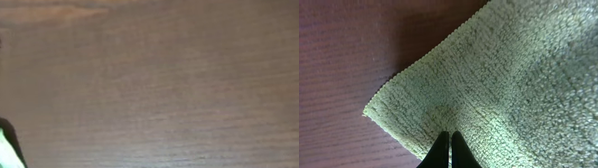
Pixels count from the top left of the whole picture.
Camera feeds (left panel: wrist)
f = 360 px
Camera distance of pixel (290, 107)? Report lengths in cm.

24.9

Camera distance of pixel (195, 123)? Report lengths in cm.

27.0

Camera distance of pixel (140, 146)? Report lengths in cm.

28.4

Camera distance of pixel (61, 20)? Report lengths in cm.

31.9

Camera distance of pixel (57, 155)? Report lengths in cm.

30.8

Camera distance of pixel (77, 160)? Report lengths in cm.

30.1

